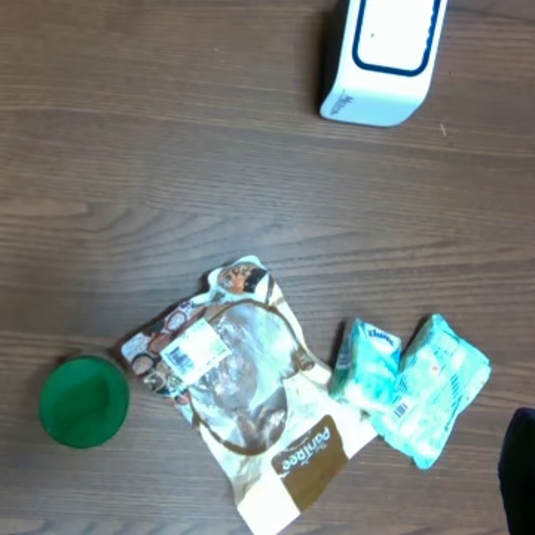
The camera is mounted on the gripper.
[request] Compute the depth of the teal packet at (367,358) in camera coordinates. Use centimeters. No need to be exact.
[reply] 43 centimeters
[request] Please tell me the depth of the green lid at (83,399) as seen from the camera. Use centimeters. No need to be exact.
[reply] 36 centimeters
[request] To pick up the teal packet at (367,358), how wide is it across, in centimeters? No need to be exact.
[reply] 5 centimeters
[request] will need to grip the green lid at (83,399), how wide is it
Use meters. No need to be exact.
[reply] 0.06 meters
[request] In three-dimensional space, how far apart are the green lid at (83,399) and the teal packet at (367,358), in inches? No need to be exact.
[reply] 10 inches
